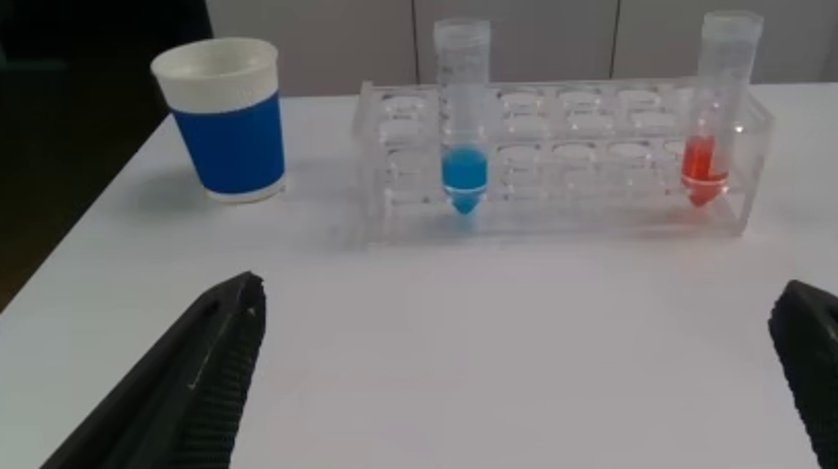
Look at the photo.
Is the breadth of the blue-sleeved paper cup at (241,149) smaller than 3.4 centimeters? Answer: no
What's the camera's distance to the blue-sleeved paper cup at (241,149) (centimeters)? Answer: 43.6 centimeters
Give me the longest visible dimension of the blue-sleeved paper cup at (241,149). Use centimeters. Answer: 10.8 centimeters
